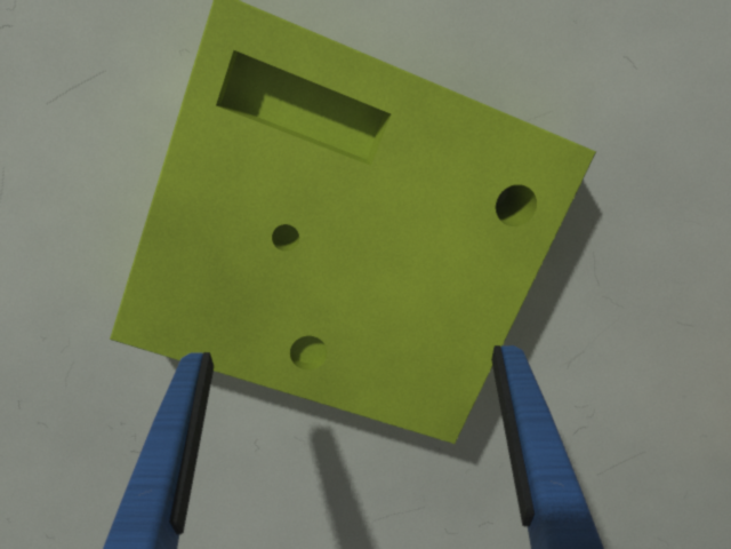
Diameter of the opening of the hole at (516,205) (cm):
1 cm
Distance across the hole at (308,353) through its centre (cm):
1 cm
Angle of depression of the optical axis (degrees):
71°
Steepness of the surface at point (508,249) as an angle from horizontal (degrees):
0°
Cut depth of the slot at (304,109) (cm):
1 cm
